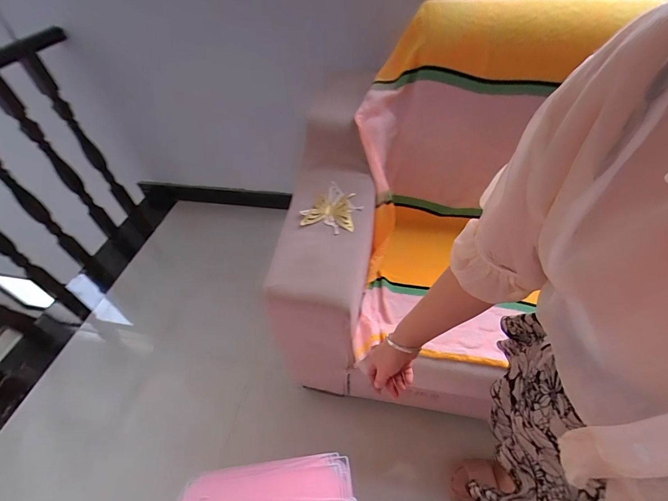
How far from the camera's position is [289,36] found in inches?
20.76

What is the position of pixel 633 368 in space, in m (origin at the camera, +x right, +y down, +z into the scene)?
(0.181, 0.071, 0.202)

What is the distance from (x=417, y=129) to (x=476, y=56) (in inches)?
9.43

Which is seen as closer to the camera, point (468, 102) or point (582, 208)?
point (582, 208)

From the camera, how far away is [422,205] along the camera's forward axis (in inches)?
42.41

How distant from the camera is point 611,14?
2.925 feet

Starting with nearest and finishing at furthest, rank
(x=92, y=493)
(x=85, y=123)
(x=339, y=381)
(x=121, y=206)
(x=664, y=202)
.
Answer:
(x=664, y=202) < (x=339, y=381) < (x=92, y=493) < (x=85, y=123) < (x=121, y=206)

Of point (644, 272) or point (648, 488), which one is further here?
point (648, 488)

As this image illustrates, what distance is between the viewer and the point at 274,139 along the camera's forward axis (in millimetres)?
1084

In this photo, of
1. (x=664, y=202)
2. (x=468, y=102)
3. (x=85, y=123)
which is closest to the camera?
(x=664, y=202)

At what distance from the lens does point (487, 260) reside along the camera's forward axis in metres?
0.369

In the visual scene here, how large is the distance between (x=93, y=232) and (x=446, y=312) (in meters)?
2.054

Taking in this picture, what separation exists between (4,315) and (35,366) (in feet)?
0.856

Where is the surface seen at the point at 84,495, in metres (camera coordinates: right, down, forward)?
(-0.885, 0.871, 1.192)

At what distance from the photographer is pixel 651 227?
0.179 m

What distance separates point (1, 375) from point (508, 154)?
2088mm

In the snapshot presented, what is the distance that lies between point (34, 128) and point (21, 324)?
88.7 cm

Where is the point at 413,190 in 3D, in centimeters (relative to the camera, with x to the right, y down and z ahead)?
(24.5, -18.5, 103.4)

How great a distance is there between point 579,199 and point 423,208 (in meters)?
0.895

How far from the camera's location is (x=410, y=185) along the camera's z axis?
102.4 centimetres

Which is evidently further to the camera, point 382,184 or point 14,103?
point 14,103

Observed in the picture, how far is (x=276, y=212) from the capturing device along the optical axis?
2.052 m

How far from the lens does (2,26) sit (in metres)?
1.545
